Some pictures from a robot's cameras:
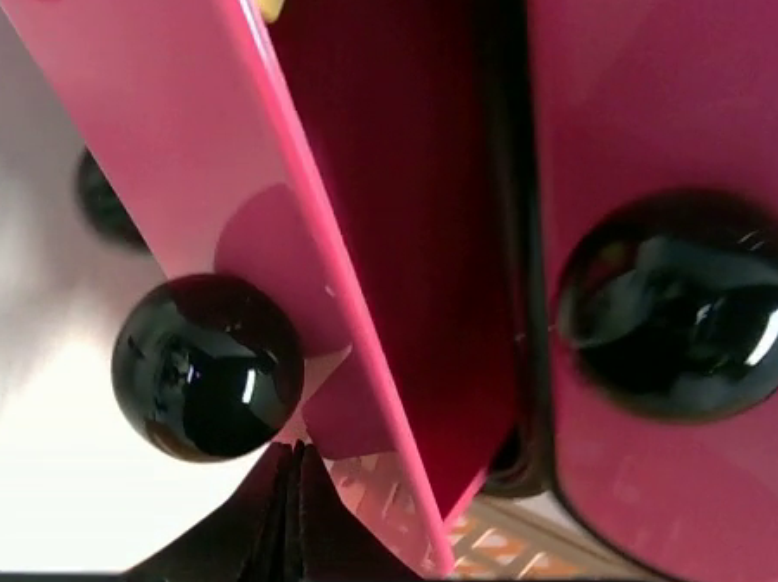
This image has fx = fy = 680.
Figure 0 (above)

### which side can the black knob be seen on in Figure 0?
left

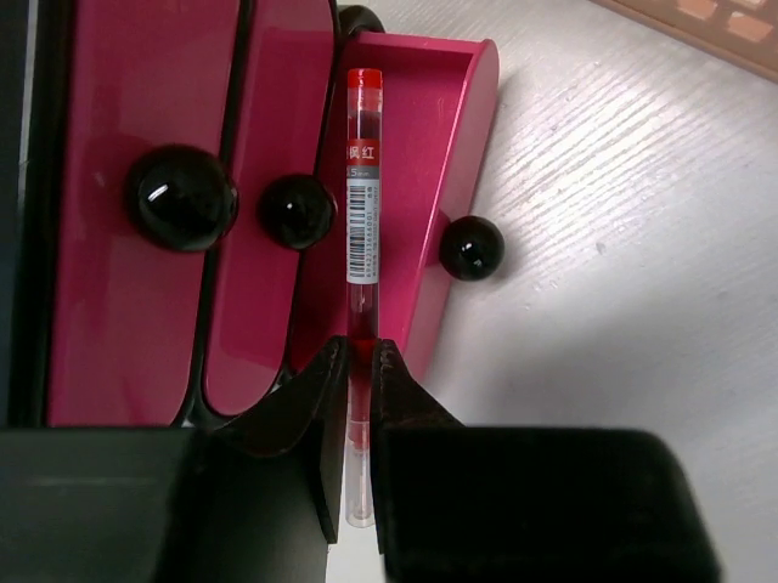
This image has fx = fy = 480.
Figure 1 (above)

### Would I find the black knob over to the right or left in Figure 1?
left

